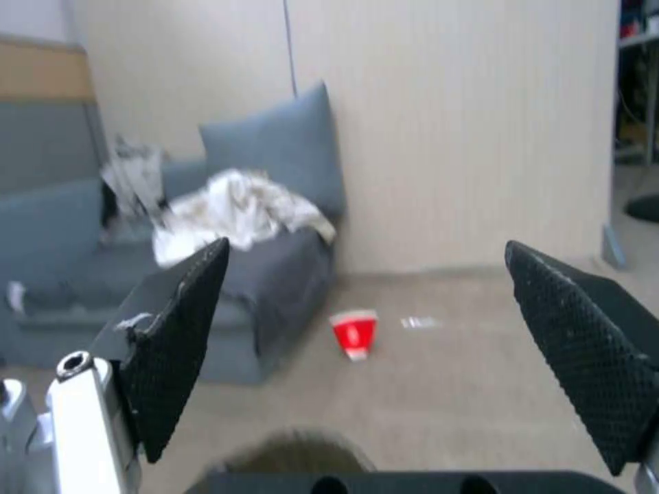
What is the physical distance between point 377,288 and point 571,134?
0.912 m

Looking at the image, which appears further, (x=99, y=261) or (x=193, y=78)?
(x=193, y=78)

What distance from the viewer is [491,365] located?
0.980m

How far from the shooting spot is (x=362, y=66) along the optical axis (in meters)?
1.482

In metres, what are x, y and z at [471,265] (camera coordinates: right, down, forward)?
(0.656, 0.050, 1.549)

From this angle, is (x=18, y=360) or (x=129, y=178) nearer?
(x=18, y=360)

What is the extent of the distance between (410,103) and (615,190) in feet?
5.227

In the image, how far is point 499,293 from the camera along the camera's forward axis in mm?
1307

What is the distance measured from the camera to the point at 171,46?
1.707 meters

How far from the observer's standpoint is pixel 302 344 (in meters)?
1.249

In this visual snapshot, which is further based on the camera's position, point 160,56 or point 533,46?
point 160,56

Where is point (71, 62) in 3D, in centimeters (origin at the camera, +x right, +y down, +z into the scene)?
(-137.7, -75.9, 178.4)

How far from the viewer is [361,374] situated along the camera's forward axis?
104.8cm

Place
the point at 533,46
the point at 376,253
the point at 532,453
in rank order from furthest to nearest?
the point at 376,253
the point at 533,46
the point at 532,453

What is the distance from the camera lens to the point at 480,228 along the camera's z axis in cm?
150.5

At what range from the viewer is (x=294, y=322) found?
1.205 m

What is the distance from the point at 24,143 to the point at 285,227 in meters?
1.331

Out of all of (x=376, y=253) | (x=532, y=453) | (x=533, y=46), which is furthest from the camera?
(x=376, y=253)

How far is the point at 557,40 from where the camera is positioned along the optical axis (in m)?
1.279

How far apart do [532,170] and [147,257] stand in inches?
63.86

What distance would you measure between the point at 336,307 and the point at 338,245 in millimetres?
318

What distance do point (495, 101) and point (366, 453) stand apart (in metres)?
1.170

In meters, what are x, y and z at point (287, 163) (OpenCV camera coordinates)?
(-0.182, -0.292, 1.496)
